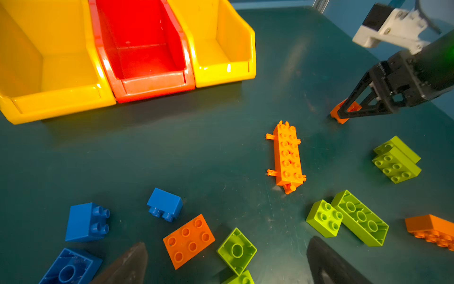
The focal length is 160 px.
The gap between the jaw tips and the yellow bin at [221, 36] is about 387 mm.
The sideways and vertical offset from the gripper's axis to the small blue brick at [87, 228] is 131 mm left and 41 mm down.
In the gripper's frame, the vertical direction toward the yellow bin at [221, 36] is up.
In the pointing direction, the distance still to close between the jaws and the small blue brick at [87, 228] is 47 mm.
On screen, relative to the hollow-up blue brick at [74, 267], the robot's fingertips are higher.
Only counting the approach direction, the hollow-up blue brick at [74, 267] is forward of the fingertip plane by 27 mm.
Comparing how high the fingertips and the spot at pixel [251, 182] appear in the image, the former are lower.
